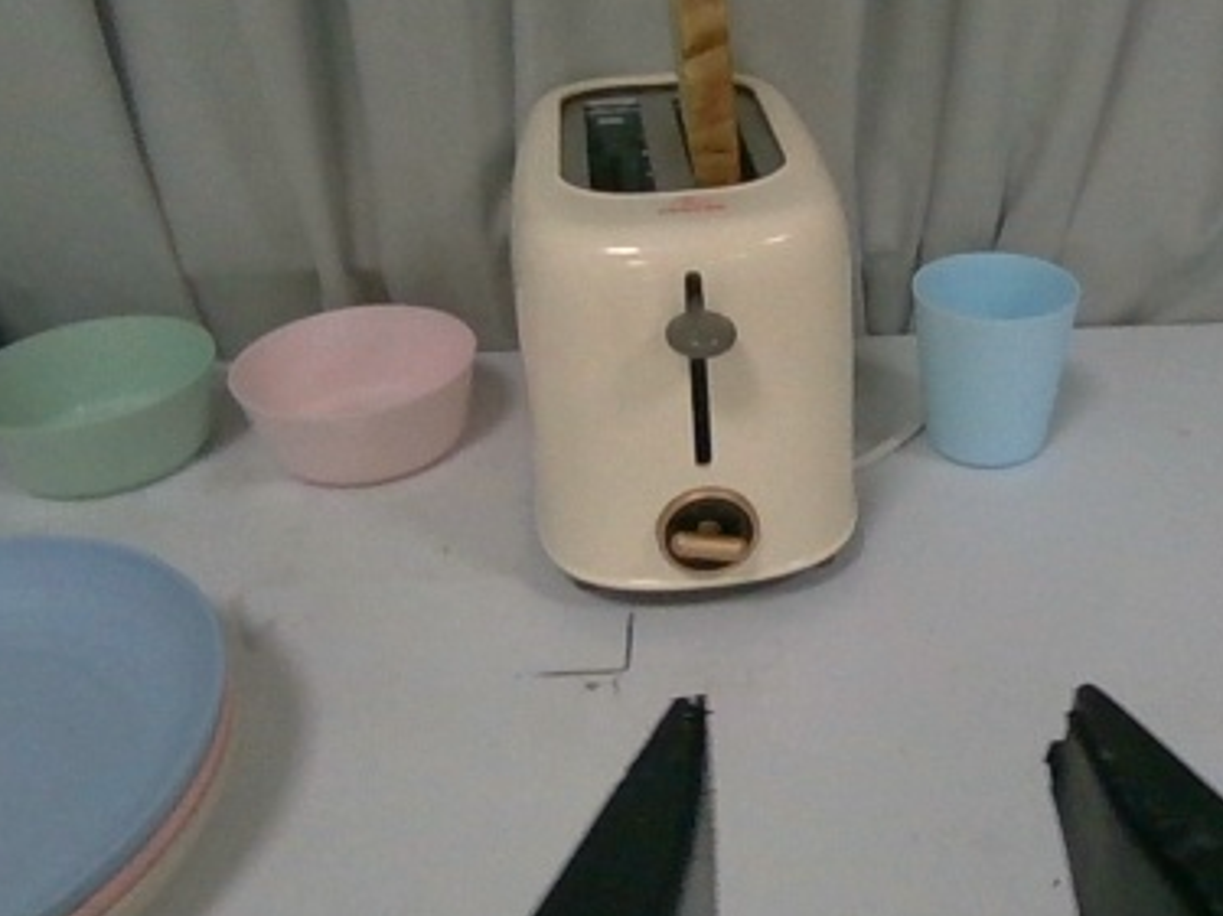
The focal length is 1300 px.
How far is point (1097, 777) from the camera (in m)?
0.09
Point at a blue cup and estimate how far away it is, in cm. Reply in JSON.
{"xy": [999, 356], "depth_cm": 57.6}
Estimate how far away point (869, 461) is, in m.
0.62
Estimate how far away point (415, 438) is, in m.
0.61
